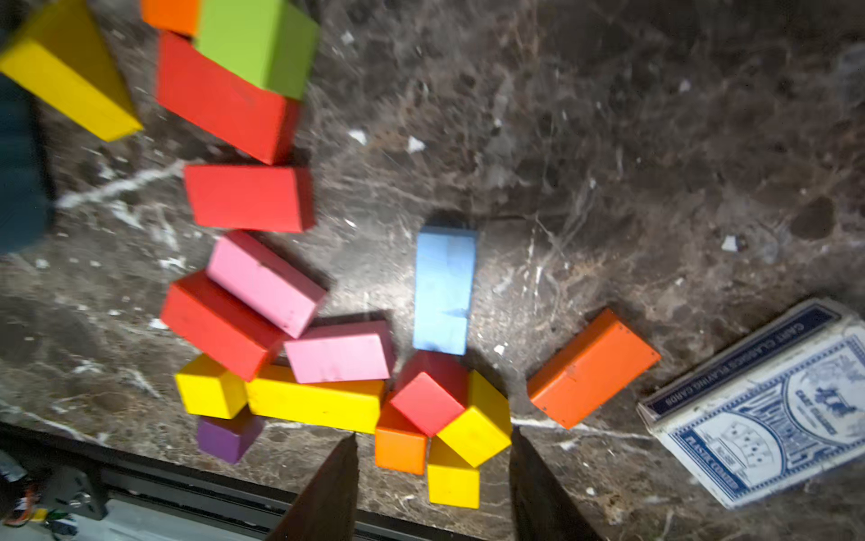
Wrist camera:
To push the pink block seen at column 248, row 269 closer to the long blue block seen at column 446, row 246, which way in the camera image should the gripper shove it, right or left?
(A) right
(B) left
A
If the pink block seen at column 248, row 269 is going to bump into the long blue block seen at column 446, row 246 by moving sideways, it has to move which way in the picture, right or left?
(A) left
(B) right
B
